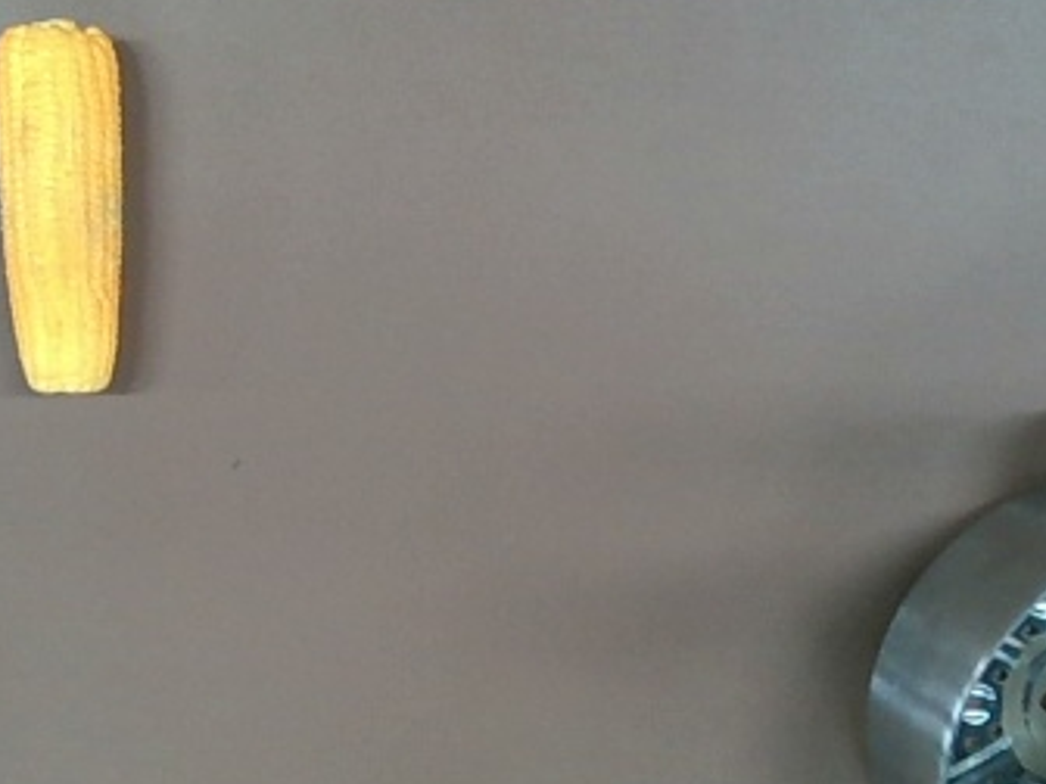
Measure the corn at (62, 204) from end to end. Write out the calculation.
Real span ≈ 15.1 cm
Edges: (50, 23), (75, 390)
Span in the image = √((75 − 50)² + (390 − 23)²) = 368 px
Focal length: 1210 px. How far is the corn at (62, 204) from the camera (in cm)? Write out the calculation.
Depth = focal length × real span / span in the image = 1210 × 15.1 / 368 = 49.6 cm
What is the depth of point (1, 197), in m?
0.50
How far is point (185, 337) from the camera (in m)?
0.55
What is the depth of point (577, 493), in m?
0.57
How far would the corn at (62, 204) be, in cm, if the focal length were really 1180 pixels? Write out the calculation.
Depth = focal length × real span / span in the image = 1180 × 15.1 / 368 = 48.4 cm
